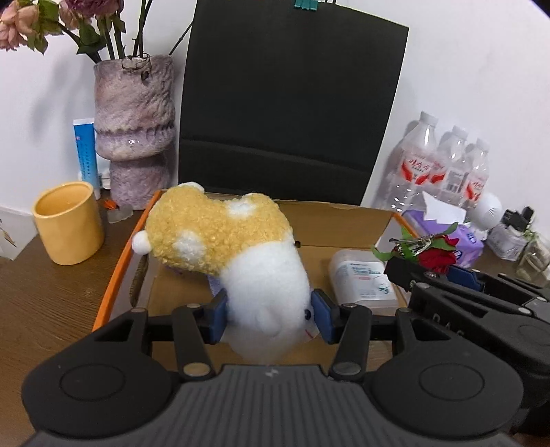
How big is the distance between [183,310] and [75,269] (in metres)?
0.270

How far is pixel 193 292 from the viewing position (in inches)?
10.55

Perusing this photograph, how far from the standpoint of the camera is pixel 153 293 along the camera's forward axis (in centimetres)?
25.4

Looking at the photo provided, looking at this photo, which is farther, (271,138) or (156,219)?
(271,138)

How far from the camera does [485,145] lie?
0.341 m

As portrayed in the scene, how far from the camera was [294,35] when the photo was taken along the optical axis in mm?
227

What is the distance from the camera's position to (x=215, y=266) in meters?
0.150

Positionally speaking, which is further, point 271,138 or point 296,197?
point 296,197

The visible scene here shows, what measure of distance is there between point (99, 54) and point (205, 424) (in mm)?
431

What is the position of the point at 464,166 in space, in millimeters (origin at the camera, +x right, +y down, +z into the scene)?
(362, -123, 375)

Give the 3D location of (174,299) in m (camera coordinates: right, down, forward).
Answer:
(-0.106, 0.073, 0.255)

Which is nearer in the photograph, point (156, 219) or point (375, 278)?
point (156, 219)

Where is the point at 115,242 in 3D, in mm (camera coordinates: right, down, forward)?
(-221, 15, 312)

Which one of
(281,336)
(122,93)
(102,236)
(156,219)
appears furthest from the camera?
(102,236)

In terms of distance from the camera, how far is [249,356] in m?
0.126

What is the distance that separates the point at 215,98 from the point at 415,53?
339mm

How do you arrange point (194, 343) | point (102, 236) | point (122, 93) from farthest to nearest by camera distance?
point (102, 236)
point (122, 93)
point (194, 343)

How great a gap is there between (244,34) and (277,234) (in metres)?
0.239

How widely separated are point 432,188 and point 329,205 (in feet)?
0.741

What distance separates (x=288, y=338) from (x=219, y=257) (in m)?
0.061

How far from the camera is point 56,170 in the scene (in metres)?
0.448

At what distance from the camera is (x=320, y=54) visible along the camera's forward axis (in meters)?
0.237

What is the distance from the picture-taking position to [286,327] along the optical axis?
12.5 centimetres
